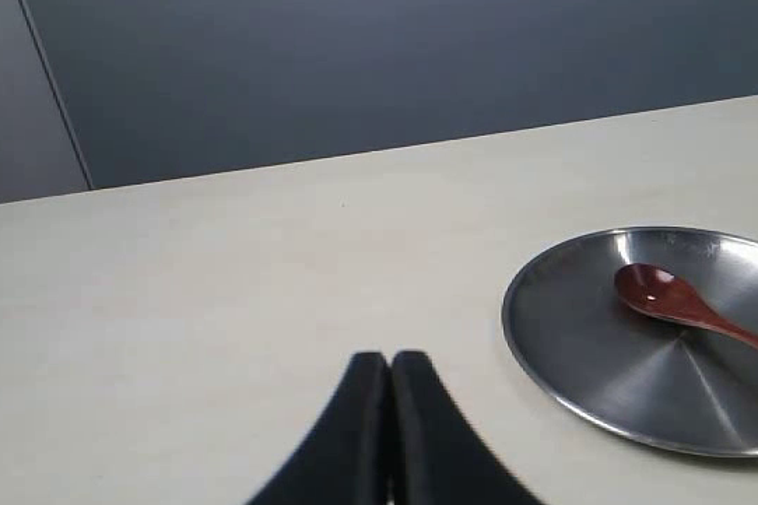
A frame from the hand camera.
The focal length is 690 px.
> Should the jaws be shifted right to match up with the spoon?
Yes.
> How far across, left or right, is the plate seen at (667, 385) from the jaws? Roughly is fine.
150 mm right.
> Along the viewing direction, how far away is the spoon? Roughly is fine.
425 mm.
> Still short of the plate after the jaws advance 470 mm straight ahead?
No.
